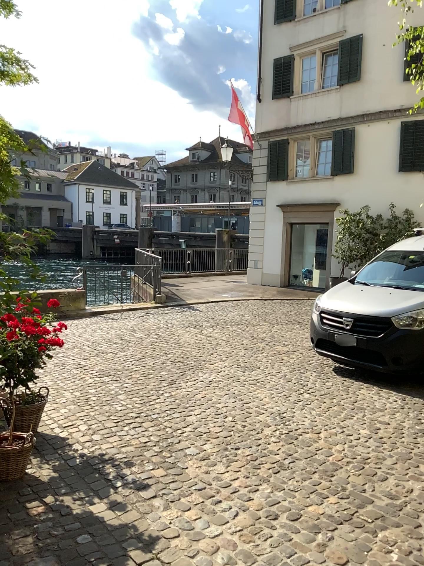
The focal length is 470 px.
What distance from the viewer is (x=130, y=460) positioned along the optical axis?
335 centimetres

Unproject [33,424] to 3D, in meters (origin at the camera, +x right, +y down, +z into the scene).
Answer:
(-1.26, 1.00, 3.30)

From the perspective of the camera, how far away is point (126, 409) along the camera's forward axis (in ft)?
14.3

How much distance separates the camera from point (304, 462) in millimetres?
3328

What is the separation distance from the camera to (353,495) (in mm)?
2889

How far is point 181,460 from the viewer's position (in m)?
3.34

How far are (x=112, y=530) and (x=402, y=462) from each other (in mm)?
2062

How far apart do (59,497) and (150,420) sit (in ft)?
4.19

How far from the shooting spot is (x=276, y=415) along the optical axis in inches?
166

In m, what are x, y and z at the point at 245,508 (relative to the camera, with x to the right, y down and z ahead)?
(0.19, 1.31, 2.71)

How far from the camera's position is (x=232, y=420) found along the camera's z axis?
411 centimetres

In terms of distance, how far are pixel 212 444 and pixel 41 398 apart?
51.5 inches

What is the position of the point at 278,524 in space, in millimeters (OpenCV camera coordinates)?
(357, 1325, 2566)

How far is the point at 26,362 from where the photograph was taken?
318cm

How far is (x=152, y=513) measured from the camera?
2697 mm
